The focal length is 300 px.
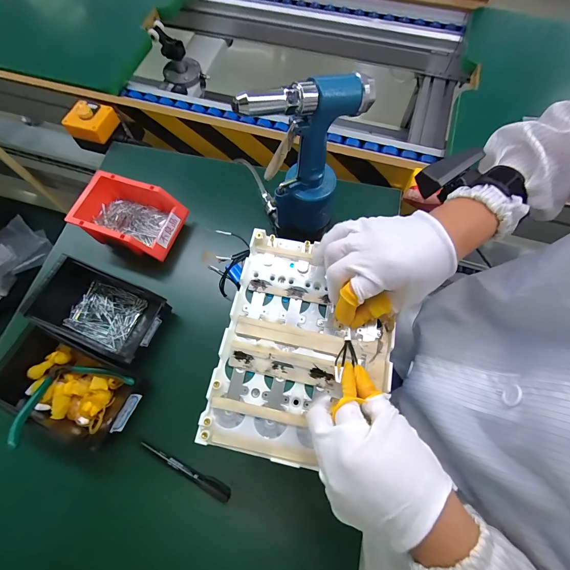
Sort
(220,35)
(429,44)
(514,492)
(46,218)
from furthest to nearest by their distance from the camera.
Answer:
(46,218) → (220,35) → (429,44) → (514,492)

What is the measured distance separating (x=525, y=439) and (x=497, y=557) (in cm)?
8.7

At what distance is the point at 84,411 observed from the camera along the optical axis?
16.38 inches

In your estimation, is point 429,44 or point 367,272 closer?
point 367,272

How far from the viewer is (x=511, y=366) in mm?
291

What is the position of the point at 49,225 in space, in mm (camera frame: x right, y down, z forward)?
(-1133, -284, 1429)

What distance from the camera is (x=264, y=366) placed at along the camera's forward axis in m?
0.31

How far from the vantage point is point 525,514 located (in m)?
0.25

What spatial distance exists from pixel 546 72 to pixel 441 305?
3.318 feet

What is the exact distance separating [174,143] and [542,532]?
854mm

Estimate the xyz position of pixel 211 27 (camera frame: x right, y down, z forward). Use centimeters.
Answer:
(-23.2, -81.4, 94.0)

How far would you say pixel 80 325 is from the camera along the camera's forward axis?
0.48 m

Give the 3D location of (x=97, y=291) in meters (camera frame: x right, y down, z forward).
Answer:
(-0.316, 0.011, 0.503)

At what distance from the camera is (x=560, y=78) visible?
2.986 feet

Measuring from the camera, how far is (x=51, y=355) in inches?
17.23

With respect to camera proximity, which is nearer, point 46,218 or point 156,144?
point 156,144

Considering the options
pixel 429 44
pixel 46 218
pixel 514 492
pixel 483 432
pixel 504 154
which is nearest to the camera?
pixel 514 492

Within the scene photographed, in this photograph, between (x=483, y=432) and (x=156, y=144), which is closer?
(x=483, y=432)

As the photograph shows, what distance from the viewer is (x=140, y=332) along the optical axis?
19.35 inches

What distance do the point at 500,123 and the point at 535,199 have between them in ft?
2.88

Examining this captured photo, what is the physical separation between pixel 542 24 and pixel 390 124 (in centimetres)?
45.6

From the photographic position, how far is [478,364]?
31.2cm

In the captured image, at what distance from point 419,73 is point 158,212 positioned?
2.738ft
